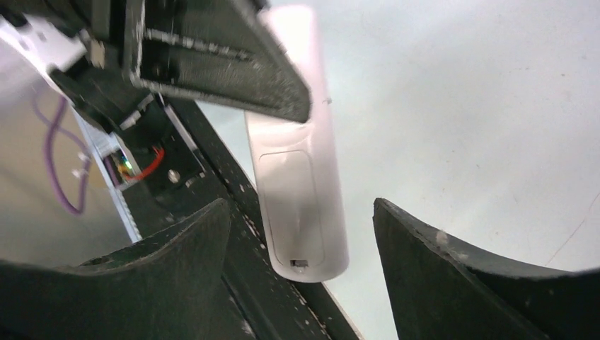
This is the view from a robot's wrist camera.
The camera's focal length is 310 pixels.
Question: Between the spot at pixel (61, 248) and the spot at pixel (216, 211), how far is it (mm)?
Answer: 371 millimeters

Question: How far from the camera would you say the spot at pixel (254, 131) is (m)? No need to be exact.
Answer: 0.15 meters

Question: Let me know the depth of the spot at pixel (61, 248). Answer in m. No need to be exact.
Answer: 0.37 meters

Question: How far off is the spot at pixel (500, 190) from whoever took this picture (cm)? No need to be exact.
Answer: 37 centimeters

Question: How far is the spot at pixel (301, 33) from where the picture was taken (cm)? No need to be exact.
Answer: 14 centimeters

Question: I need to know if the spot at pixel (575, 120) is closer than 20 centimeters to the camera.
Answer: no

